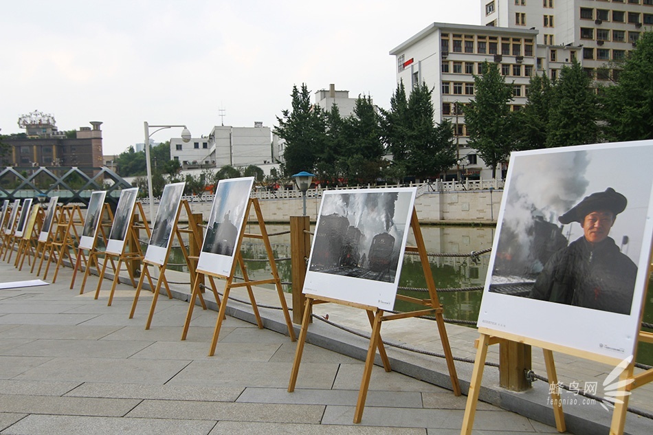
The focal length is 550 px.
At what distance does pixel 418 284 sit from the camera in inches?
466

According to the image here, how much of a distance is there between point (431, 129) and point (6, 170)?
27.9 meters

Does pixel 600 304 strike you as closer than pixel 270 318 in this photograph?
Yes

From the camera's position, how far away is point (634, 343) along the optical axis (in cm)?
219

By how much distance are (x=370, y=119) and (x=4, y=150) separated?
27.2 metres

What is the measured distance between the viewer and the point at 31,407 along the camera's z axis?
368 centimetres

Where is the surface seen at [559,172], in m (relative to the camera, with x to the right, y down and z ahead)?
(1.12, -0.21, 2.66)

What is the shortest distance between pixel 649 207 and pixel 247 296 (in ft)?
20.9

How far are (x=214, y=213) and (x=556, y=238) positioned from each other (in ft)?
12.2

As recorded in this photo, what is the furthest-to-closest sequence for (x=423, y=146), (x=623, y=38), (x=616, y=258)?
(x=623, y=38) > (x=423, y=146) > (x=616, y=258)

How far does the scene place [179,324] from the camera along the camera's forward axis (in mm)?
6227

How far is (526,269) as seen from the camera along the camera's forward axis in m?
2.69

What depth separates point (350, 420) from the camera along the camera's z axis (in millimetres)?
3309

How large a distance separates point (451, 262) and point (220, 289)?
9.32 m

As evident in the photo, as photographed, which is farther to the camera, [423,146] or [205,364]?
[423,146]

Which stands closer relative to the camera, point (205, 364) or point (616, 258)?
point (616, 258)

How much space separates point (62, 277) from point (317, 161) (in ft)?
124

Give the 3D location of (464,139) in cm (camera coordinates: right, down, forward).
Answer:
(1230, -699, 4934)

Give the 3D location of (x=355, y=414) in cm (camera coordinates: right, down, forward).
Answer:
(17, 118, 330)

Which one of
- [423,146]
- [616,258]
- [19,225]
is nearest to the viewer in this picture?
[616,258]

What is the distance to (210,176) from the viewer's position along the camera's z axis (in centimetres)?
5853

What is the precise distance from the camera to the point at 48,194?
36500mm

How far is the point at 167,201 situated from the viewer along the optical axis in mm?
6723
